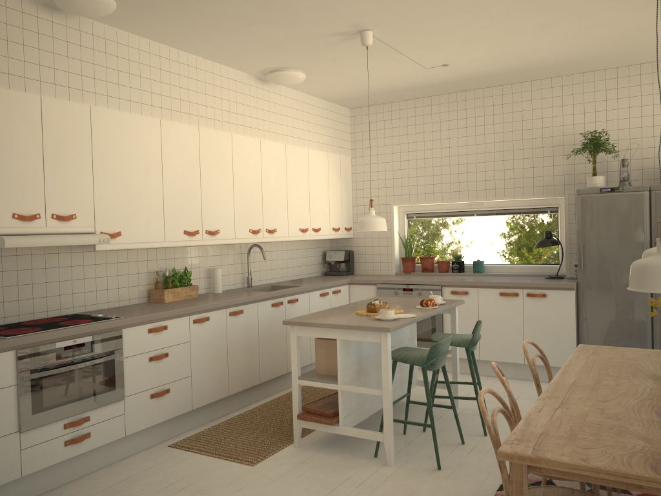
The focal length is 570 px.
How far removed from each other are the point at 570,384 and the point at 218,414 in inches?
114

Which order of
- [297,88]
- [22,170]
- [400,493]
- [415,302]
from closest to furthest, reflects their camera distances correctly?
[400,493]
[22,170]
[415,302]
[297,88]

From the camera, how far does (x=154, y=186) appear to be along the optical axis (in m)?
4.22

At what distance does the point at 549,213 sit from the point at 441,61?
2.01 m

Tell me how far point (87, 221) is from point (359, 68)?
2715mm

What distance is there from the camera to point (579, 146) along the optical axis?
18.1 feet

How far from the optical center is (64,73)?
3.61 meters

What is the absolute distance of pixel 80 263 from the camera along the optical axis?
160 inches

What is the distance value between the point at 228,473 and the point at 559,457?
91.8 inches

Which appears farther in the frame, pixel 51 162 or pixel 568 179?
pixel 568 179

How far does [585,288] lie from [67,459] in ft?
14.0

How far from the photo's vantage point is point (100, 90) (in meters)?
3.84

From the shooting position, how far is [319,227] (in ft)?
20.2

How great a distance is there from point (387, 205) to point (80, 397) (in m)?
4.07

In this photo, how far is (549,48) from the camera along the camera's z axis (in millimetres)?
4690

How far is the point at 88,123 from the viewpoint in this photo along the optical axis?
375 centimetres

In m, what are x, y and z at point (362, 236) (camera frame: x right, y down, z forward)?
(0.38, -0.08, 6.77)

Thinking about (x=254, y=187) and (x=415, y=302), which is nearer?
(x=415, y=302)

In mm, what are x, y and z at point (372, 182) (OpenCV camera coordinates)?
(486, -716, 6682)

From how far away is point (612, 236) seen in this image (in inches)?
194

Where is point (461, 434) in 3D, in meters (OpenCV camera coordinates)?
(0.88, 1.27, 3.82)

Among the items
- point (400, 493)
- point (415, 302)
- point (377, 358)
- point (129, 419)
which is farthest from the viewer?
point (415, 302)
